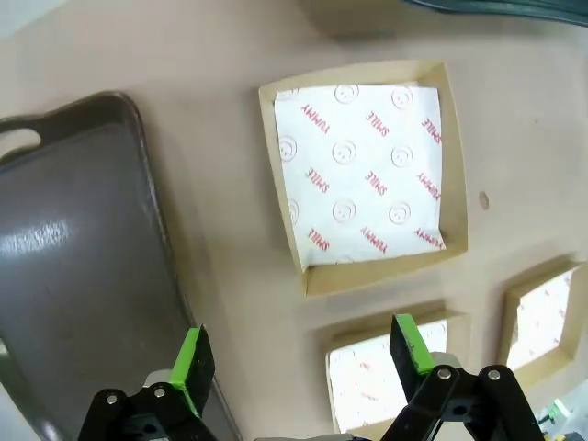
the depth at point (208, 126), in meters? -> 0.22 meters, roughly.
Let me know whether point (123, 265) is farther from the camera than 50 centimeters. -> No
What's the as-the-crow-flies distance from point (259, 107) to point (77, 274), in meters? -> approx 0.20 meters
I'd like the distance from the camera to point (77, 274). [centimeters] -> Depth: 24 centimeters.
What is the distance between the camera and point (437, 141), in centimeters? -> Roughly 24 centimeters.
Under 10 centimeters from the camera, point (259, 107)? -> No
